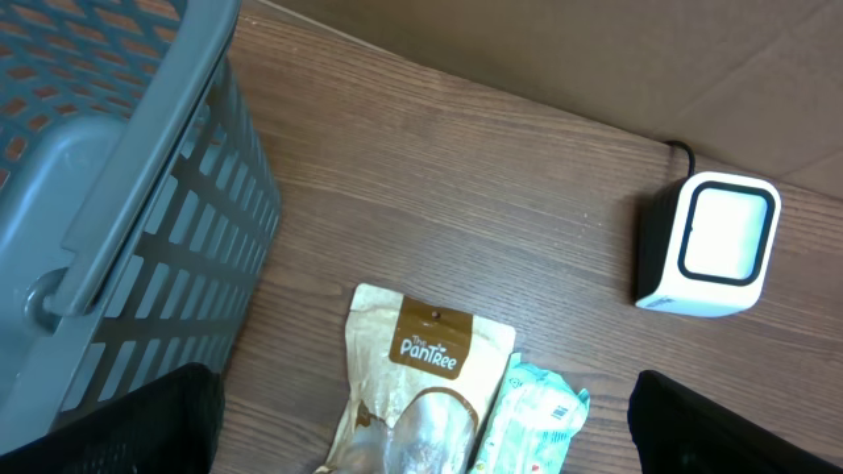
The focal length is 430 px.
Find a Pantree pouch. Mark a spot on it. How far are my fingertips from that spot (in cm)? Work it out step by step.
Where the fingertips would meet: at (418, 389), depth ≈ 9.5 cm
Pantree pouch: at (428, 350), depth ≈ 36.8 cm
Ahead = object depth − fingertip depth = 36.8 − 9.5 = 27.3 cm
Right of the fingertips ≈ 0.6 cm
Down from the fingertips ≈ 6.3 cm
Total distance = √(ahead² + right² + down²) = √(27.3² + 0.6² + 6.3²) = 28.0 cm
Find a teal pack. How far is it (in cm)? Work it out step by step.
Pixel: (540, 412)
Edge pixels: (492, 412), (570, 440)
Span in pixels = √((570 − 492)² + (440 − 412)²) = 83 px
Real span ≈ 7.5 cm
Depth = focal length × real span / span in pixels = 430 × 7.5 / 83 = 38.9 cm
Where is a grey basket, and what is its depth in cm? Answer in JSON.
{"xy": [141, 199], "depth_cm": 14.9}
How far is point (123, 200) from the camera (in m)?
0.14
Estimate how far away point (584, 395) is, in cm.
38.7
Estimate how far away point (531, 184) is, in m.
0.44
